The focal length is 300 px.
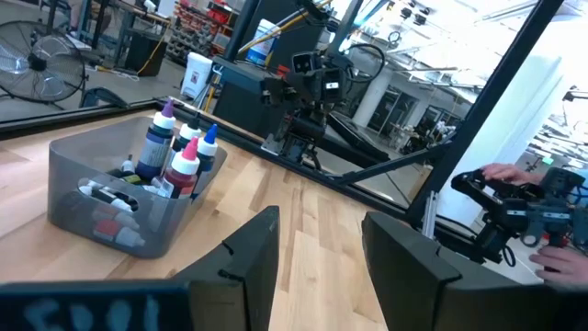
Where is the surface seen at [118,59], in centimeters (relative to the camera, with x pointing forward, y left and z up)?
(306.7, 184.8, 113.7)

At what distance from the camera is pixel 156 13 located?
11.091 ft

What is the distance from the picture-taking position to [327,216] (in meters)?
0.498

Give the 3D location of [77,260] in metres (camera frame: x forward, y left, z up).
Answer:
(0.232, 0.173, -0.073)

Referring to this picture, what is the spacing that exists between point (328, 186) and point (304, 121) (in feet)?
0.538

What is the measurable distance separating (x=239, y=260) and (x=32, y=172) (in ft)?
1.077

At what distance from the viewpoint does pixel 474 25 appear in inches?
132.99

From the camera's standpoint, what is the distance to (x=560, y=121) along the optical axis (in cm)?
288.5

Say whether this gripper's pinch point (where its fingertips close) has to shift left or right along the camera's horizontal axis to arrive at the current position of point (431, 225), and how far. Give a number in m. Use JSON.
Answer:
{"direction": "right", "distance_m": 0.285}

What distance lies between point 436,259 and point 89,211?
279 millimetres

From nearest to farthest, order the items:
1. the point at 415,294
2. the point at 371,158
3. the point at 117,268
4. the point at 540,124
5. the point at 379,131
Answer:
1. the point at 415,294
2. the point at 117,268
3. the point at 371,158
4. the point at 540,124
5. the point at 379,131

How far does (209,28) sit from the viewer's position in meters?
3.611

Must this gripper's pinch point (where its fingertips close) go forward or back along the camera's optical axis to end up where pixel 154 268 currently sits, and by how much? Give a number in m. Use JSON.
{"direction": "forward", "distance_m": 0.149}

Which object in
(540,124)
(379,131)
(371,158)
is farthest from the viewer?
(379,131)

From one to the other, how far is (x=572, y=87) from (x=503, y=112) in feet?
2.175

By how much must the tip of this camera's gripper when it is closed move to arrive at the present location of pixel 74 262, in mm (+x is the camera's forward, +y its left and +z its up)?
(121, 184, -54)

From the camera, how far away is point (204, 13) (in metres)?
3.574

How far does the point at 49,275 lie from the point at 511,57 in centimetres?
82.1

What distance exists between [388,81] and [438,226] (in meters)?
3.275

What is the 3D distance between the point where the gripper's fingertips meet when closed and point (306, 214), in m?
0.368

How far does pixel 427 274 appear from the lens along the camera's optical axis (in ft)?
0.211

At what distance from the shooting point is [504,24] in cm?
336.5

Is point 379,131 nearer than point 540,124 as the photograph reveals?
No

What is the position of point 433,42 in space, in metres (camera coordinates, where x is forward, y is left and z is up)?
(3.558, -1.646, 1.516)

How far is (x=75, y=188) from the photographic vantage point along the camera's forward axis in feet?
0.817

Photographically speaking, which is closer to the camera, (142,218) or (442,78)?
(142,218)

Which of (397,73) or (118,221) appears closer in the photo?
(118,221)
